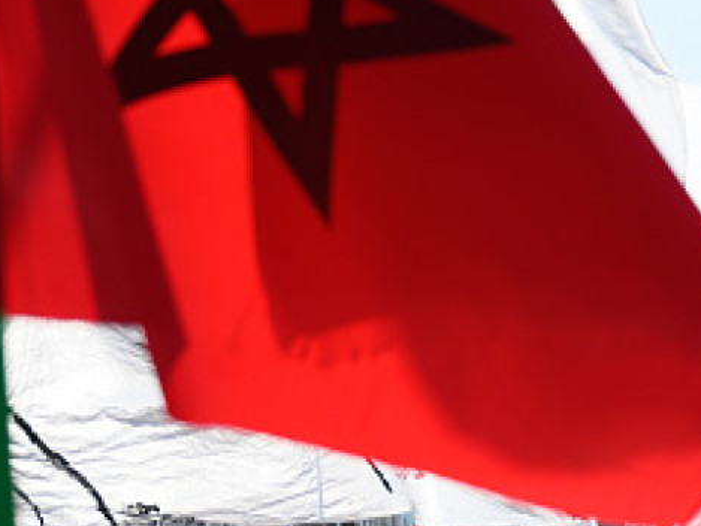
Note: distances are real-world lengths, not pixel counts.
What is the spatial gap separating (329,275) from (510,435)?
15.4 inches

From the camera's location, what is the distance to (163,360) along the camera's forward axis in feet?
12.4

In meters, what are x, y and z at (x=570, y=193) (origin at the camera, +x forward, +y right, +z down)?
(3.75, 0.35, -0.11)

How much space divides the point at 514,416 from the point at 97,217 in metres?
0.72

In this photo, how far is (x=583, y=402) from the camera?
3.67 m

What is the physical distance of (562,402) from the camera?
3.69 m

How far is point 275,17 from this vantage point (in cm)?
376

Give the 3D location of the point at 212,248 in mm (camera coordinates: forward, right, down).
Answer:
(3843, -223, -23)

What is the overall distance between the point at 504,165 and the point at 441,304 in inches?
9.9

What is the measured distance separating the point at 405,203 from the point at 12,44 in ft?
2.34

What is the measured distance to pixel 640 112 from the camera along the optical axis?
5.00 m

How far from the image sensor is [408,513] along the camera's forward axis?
437 inches

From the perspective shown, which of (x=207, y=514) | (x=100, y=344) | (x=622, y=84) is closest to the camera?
(x=622, y=84)

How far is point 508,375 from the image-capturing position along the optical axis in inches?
145

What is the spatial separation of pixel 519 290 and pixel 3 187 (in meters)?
0.85

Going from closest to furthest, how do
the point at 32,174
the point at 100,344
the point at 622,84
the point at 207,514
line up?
the point at 32,174 < the point at 622,84 < the point at 100,344 < the point at 207,514

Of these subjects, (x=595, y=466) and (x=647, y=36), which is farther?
(x=647, y=36)

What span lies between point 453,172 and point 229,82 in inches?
15.4

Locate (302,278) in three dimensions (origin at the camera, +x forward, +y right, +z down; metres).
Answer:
(3.80, -0.08, 0.03)

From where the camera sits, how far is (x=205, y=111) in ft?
12.4

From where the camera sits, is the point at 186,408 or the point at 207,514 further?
the point at 207,514

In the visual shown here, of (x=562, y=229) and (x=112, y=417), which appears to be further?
(x=112, y=417)

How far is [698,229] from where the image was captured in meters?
3.69
